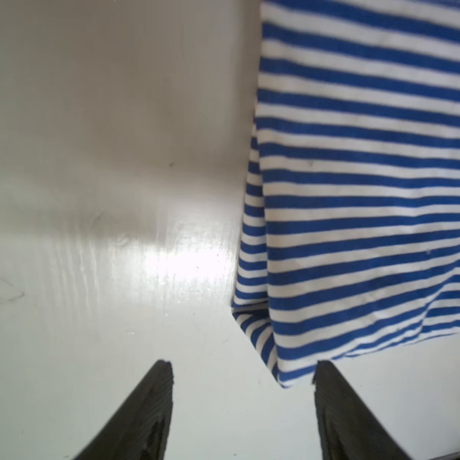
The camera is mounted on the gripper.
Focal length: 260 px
Can you tell me the distance from the gripper's fingers to the cloth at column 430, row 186 in millimetres? Return JSON.
Answer:
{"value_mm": 121}
